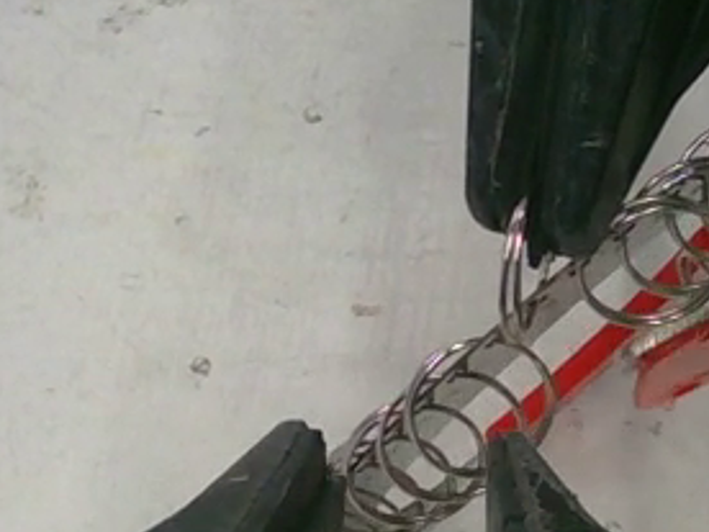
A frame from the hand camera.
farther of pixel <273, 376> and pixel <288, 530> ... pixel <273, 376>
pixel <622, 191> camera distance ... 14.3cm
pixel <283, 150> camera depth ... 30.8cm
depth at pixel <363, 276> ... 28.4cm
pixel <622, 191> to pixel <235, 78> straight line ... 19.7cm
